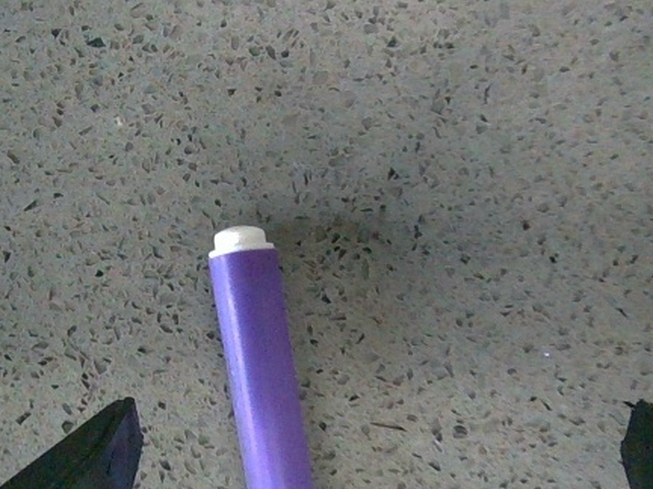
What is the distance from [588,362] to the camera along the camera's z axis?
0.144 m

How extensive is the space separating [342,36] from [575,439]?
11.3 cm

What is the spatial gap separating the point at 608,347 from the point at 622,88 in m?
0.063

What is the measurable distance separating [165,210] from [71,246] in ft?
0.082

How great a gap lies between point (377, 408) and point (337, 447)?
0.044 feet

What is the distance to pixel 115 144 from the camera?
150mm

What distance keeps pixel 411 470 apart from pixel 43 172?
116mm

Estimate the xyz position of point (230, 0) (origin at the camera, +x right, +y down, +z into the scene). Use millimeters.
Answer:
(-24, -60, 154)

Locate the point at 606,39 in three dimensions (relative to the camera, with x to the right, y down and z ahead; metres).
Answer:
(0.068, -0.050, 0.151)

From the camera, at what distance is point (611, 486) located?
0.140 meters

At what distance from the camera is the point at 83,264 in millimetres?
147

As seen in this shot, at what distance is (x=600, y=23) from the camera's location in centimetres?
15.1

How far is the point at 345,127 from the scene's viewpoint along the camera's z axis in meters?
0.150

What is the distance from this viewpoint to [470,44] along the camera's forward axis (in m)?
0.151

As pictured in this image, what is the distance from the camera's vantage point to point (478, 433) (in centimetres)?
14.2

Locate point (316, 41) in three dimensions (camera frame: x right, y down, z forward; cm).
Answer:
(-0.2, -4.9, 15.2)

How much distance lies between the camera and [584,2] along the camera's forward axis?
15.2 cm

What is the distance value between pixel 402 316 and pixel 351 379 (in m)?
0.020
